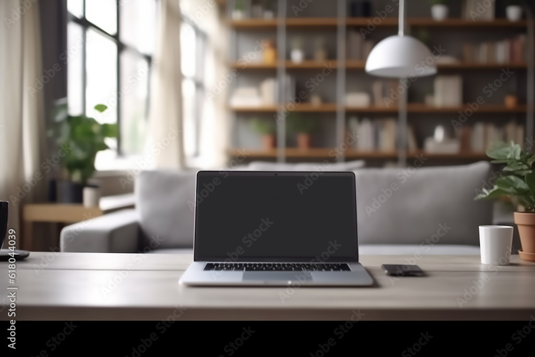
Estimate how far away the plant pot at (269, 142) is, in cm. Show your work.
Opposite edges: (268, 133), (268, 150)
Actual size across the line of sight ≈ 16.7 cm
Size in pixels = 150 - 133 = 17 px
Focal length ≈ 510 px
Distance = focal length × actual size / size in pixels = 510 × 16.7 / 17 = 501.0 cm
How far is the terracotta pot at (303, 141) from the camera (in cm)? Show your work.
Opposite edges: (303, 132), (303, 149)
Actual size across the line of sight ≈ 17.1 cm
Size in pixels = 149 - 132 = 17 px
Distance = focal length × actual size / size in pixels = 510 × 17.1 / 17 = 513.0 cm
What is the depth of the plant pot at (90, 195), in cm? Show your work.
Opposite edges: (91, 185), (91, 207)
Actual size across the line of sight ≈ 12.1 cm
Size in pixels = 207 - 185 = 22 px
Distance = focal length × actual size / size in pixels = 510 × 12.1 / 22 = 280.5 cm
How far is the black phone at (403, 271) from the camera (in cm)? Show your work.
Opposite edges: (383, 270), (423, 270)
Actual size across the line of sight ≈ 8.2 cm
Size in pixels = 423 - 383 = 40 px
Distance = focal length × actual size / size in pixels = 510 × 8.2 / 40 = 104.5 cm
